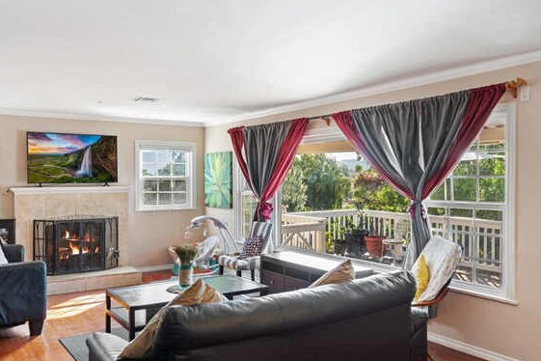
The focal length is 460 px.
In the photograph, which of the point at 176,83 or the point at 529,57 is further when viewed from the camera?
the point at 176,83

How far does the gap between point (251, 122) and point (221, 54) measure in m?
3.13

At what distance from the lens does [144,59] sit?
3670 mm

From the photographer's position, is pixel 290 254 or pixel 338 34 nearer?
pixel 338 34

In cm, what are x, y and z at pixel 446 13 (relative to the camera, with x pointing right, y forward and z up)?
(101, 263, 95)

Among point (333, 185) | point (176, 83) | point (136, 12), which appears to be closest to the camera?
point (136, 12)

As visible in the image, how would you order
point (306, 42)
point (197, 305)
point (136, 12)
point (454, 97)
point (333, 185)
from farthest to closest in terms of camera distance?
point (333, 185)
point (454, 97)
point (306, 42)
point (136, 12)
point (197, 305)

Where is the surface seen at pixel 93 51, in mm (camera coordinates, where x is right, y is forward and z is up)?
(-1315, 3438, 954)

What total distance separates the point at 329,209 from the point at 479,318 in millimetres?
3154

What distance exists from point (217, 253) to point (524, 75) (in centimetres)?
456

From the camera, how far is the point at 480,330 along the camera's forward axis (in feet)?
12.4

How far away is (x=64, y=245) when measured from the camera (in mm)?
6348

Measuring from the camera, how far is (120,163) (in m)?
7.07

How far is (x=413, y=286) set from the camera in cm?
266

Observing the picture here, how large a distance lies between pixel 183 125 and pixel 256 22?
4961mm

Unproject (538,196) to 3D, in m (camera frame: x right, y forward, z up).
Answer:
(2.01, 3.43, -0.12)

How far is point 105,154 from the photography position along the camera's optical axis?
6.89 metres

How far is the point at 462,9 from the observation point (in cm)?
257

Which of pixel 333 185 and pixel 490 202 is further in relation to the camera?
pixel 333 185

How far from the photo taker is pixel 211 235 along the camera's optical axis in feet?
25.0

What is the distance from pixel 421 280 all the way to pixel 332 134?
2.12m

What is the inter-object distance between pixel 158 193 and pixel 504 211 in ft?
17.3

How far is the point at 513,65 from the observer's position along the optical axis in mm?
3579
